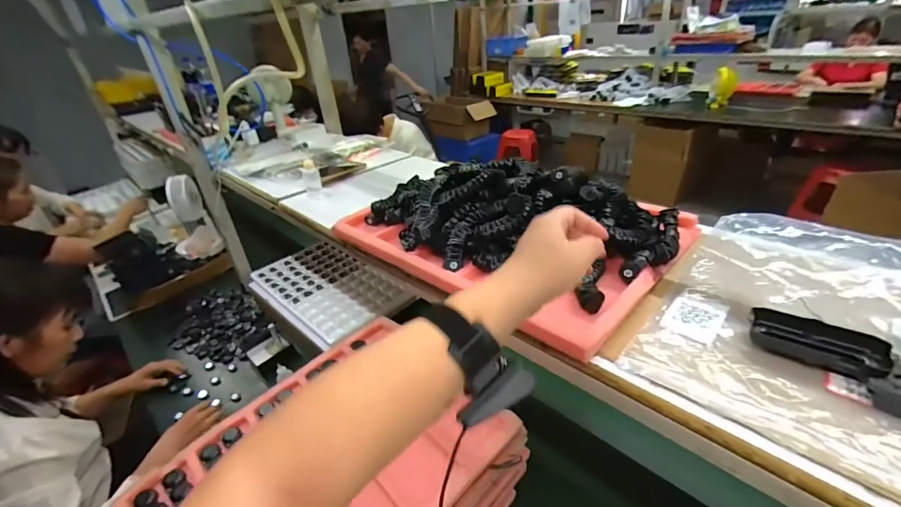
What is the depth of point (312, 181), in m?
0.859
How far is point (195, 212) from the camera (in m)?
1.355
